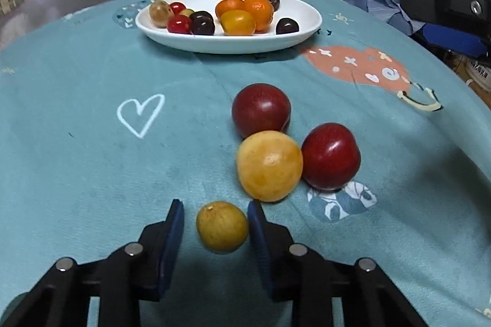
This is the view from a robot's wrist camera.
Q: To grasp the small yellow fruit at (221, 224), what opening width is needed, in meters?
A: 0.024m
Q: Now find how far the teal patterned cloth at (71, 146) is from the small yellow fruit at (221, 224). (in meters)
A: 0.139m
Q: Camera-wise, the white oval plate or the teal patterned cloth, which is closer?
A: the teal patterned cloth
